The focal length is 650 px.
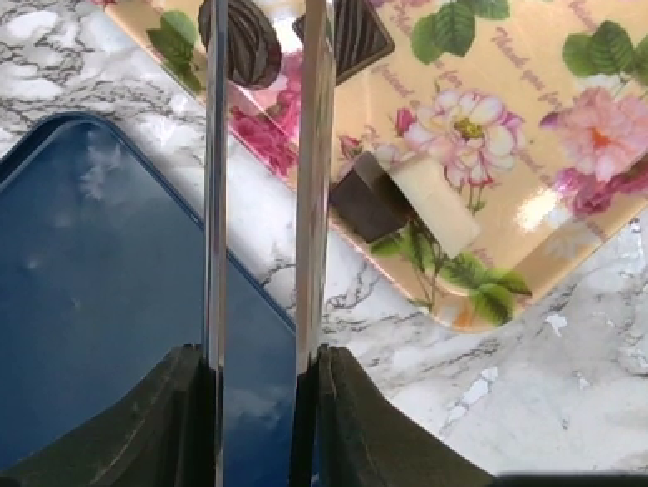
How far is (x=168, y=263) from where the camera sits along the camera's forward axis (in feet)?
0.855

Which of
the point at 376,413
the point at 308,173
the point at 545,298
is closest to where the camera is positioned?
the point at 376,413

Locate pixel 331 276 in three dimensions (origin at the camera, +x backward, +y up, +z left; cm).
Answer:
(-25.7, -1.3, -0.3)

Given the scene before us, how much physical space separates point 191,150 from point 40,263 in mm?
82

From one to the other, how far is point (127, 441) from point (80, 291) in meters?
0.195

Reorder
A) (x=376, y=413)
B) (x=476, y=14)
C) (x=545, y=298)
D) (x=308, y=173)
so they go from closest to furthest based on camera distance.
(x=376, y=413)
(x=308, y=173)
(x=476, y=14)
(x=545, y=298)

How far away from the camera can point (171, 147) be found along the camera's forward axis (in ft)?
0.825

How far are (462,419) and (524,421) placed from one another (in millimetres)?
24

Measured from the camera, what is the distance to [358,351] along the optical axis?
0.864 ft

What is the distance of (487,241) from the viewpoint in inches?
9.69

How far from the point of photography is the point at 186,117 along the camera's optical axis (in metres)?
0.248

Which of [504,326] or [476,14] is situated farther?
[504,326]

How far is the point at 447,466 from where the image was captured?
80mm

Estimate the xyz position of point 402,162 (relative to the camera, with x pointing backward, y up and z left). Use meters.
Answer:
(-0.235, 0.029, -0.028)

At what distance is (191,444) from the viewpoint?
120 mm

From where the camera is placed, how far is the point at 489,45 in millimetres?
230

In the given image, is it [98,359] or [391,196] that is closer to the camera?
[391,196]

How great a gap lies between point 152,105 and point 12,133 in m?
0.060

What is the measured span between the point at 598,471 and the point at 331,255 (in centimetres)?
14.1

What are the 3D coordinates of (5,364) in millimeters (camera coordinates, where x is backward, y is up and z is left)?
(-277, -53, 141)

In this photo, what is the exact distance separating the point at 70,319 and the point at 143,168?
74 mm

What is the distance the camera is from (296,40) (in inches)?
9.26

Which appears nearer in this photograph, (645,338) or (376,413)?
(376,413)
